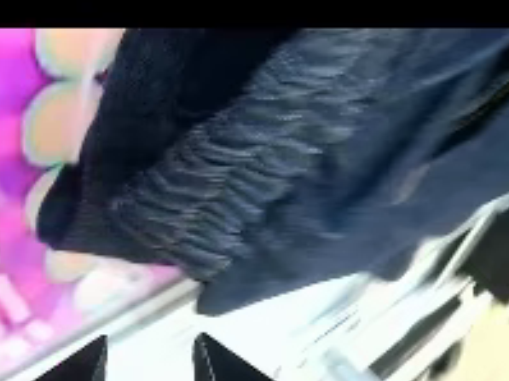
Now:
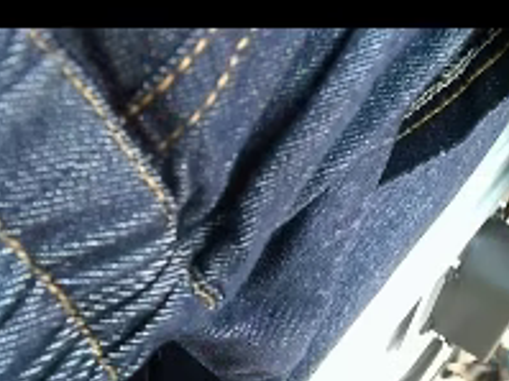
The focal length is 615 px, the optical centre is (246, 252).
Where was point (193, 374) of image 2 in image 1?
on the gripper
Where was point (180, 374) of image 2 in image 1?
on the gripper
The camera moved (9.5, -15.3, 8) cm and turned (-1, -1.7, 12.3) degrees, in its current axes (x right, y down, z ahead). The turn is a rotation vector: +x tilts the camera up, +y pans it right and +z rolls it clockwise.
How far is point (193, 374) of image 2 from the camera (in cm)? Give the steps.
In image 1: it moves with the camera, so can't triangulate
Estimated depth ≈ 13.2 cm
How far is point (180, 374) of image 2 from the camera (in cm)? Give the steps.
In image 1: it moves with the camera, so can't triangulate
Estimated depth ≈ 13.2 cm
